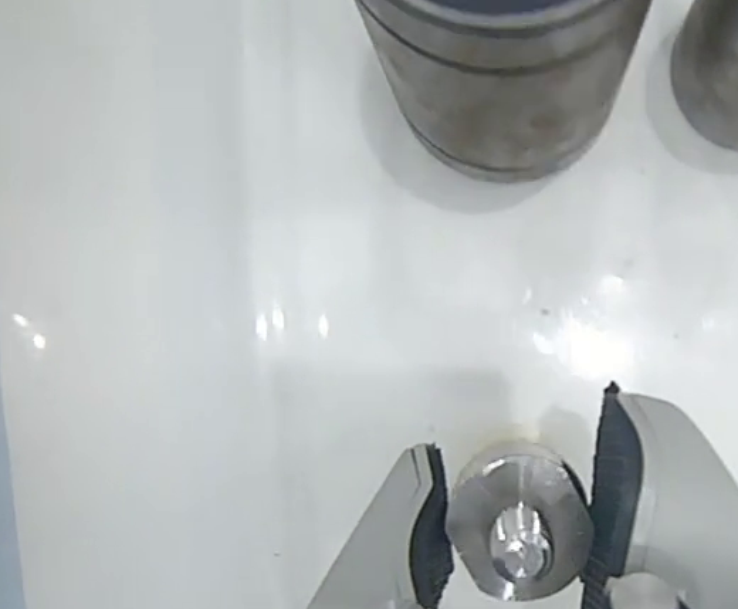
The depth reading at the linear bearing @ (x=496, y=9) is 0.096 m.
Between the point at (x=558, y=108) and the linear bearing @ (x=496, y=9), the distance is 0.032 m.
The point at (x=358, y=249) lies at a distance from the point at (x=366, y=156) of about 0.021 m.
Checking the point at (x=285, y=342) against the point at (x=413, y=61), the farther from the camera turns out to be the point at (x=285, y=342).
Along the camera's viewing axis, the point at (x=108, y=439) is 0.173 m out.
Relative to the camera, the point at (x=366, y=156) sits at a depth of 0.170 m.
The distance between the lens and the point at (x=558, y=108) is 0.123 m.
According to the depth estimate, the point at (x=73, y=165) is 0.180 m from the camera.
